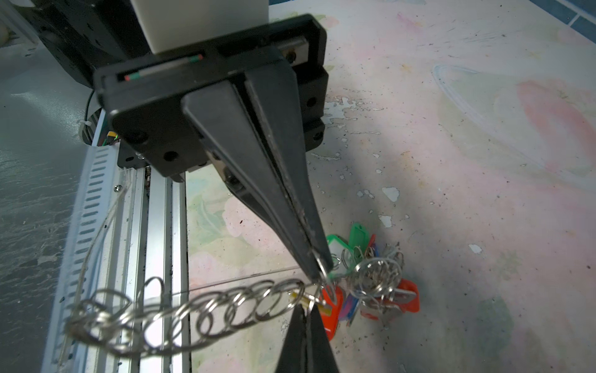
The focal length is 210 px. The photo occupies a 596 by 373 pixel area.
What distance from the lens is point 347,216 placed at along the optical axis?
0.809 feet

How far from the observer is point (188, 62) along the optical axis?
81 millimetres

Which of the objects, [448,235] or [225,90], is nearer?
[225,90]

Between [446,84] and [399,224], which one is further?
[446,84]

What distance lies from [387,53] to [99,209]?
1.607 ft

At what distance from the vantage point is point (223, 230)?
0.247 meters

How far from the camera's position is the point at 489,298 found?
205 mm

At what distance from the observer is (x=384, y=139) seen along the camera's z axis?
29.2 centimetres

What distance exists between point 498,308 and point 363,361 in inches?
5.50

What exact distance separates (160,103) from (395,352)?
23.9 centimetres

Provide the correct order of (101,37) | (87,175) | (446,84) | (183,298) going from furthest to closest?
(446,84) → (87,175) → (183,298) → (101,37)

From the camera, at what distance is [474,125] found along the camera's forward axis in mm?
298

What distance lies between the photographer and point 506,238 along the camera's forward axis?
0.752 ft

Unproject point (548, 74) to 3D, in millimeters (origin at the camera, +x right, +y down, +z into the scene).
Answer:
(393, -182, 337)

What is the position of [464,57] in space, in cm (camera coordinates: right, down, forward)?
(27.7, -22.3, 36.2)

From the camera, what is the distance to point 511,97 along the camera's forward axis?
0.318 metres

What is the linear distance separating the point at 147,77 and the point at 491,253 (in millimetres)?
311

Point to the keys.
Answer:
[299, 297]
